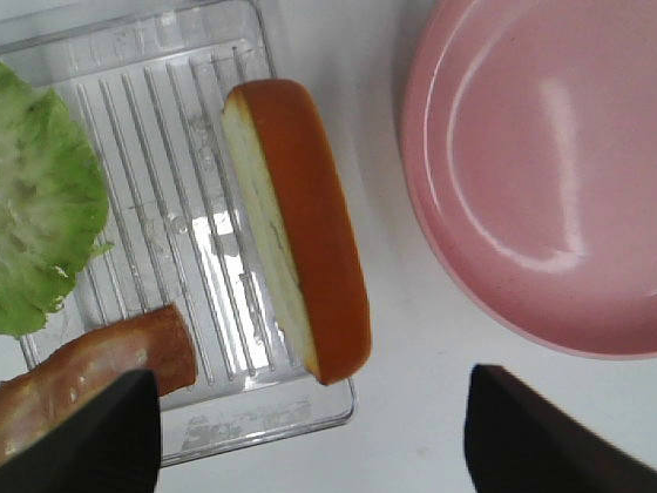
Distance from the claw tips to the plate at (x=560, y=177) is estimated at 22.0cm.
